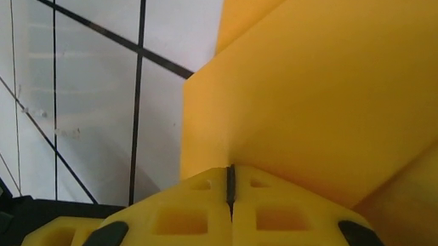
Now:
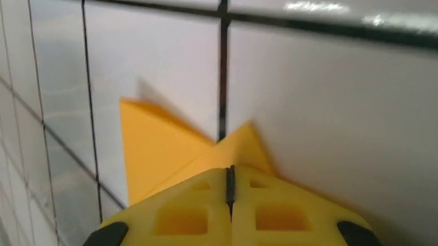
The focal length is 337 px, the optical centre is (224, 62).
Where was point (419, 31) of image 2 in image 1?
out of view
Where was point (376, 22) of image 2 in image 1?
out of view
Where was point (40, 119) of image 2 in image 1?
[49, 1]
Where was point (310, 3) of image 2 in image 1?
out of view
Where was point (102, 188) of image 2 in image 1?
[146, 58]
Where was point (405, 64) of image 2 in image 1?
out of view
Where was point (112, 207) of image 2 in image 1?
[161, 80]
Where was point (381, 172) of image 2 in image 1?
out of view
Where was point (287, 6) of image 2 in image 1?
out of view
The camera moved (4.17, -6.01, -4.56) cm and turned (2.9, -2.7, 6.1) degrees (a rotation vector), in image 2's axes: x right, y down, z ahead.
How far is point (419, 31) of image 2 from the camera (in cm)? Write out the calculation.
In image 1: out of view, so can't triangulate
Depth ≈ 5.6 cm
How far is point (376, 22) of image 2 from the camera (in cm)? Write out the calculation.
In image 1: out of view, so can't triangulate
Depth ≈ 6.1 cm
